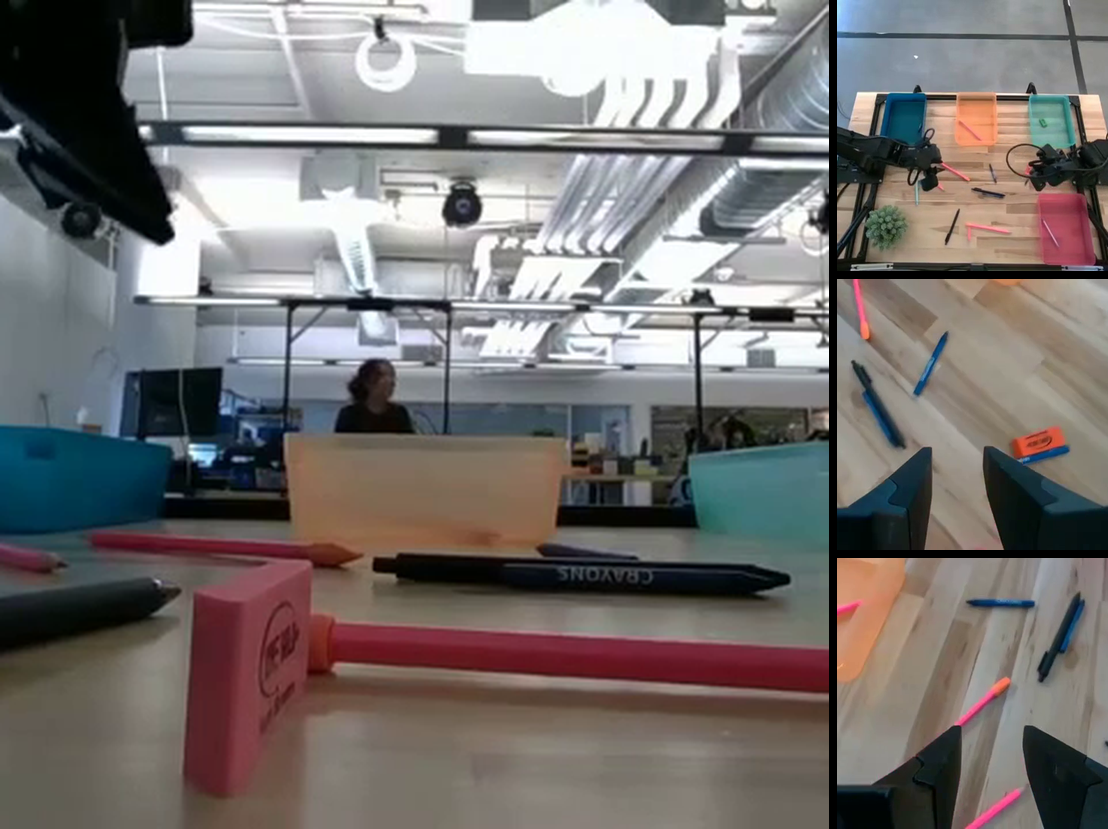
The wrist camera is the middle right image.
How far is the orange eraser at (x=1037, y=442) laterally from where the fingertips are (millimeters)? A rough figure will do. Right 92 millimetres
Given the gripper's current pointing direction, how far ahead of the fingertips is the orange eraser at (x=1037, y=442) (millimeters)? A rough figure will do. Roughly 129 millimetres
